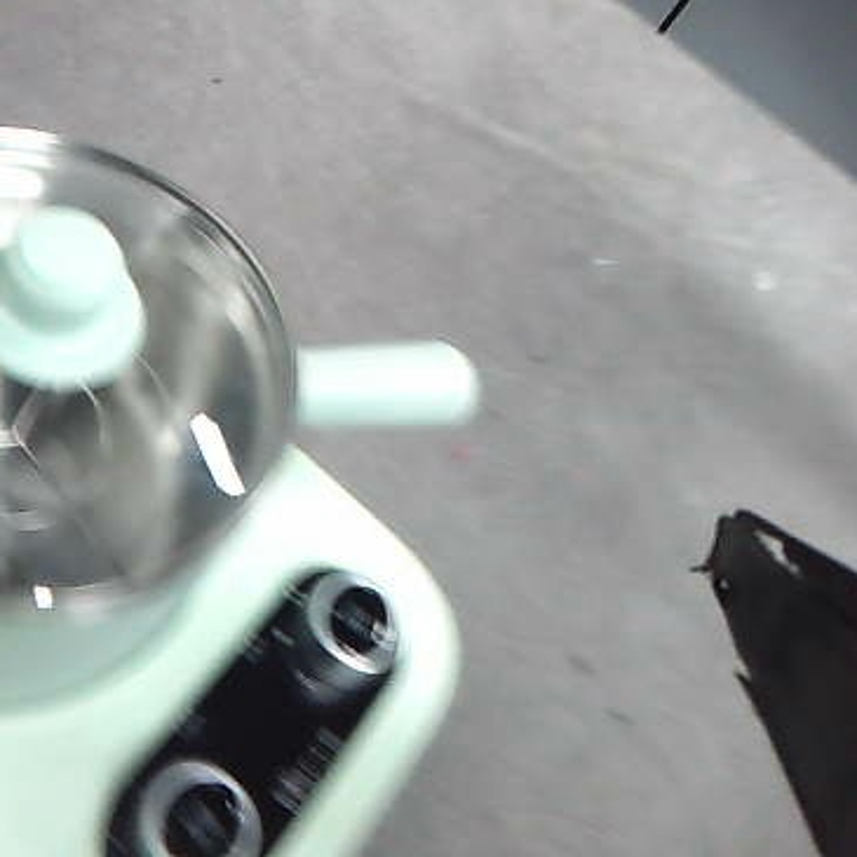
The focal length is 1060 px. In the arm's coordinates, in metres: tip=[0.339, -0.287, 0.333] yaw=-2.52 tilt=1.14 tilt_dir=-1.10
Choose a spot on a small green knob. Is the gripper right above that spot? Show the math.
Small green knob: at (52, 294)
Going straight down, the gripper lands: below the picture
Offset right in the picture ~ -0.044 m
Offset up in the picture ~ 0.127 m
Picture right, in the arm's axes = (cos(yaw), sin(yaw)) = (cos(-2.52), sin(-2.52)) = (-0.813, -0.582)
Picture up, in the arm's axes = (-sin(yaw), cos(yaw)) = (0.582, -0.813)
Move = offset right * picture right + offset up * picture up = -0.044 * (-0.813, -0.582) + 0.127 * (0.582, -0.813) = (0.110, -0.078) m
Goal = tip + move = (0.339, -0.287) + (0.110, -0.078) = (0.449, -0.365) m
Distance to move = sqrt(0.110**2 + (-0.078)**2) = 0.135 m
Lined up (within 0.02 m)? 0.135 >= 0.02, so no
